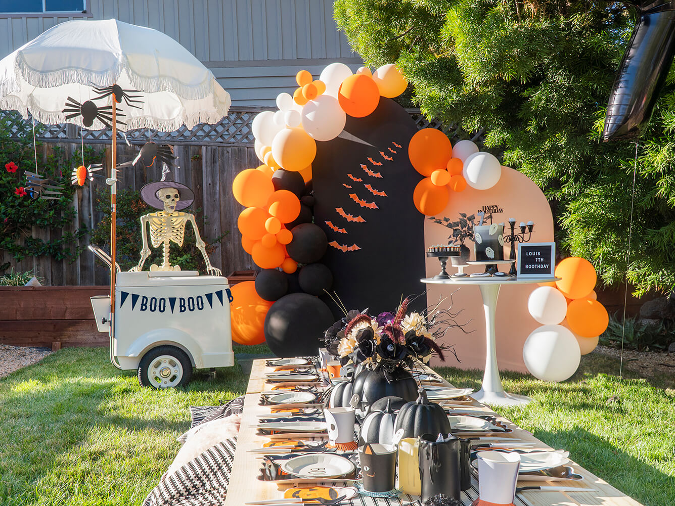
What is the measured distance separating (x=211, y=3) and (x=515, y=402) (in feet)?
22.3

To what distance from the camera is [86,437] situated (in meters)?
2.98

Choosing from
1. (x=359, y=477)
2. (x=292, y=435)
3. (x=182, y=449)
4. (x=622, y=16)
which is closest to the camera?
(x=359, y=477)

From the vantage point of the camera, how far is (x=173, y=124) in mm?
4714

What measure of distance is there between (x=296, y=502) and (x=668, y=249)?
12.3 ft

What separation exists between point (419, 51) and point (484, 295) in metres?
2.71

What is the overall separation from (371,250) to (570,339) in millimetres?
1638

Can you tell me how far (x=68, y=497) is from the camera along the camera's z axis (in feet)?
7.41

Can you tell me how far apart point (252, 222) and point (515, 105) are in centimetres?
256

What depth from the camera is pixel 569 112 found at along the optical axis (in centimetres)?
430

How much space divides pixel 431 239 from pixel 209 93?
2157 mm

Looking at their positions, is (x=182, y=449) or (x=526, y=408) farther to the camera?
(x=526, y=408)

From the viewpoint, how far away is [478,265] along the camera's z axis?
4611 mm

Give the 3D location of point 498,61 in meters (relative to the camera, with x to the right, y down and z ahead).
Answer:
(1.20, -1.43, 4.08)

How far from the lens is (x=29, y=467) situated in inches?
100

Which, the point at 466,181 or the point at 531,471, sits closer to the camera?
the point at 531,471

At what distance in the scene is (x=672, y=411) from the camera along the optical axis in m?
3.51

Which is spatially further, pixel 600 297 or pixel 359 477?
pixel 600 297

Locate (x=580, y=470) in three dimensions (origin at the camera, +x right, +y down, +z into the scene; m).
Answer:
(0.59, 0.53, 1.33)

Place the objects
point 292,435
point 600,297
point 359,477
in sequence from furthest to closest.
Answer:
1. point 600,297
2. point 292,435
3. point 359,477

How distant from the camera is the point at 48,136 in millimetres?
6483

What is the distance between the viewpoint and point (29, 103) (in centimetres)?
418

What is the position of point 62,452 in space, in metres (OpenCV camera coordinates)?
(-1.42, 1.03, 2.75)
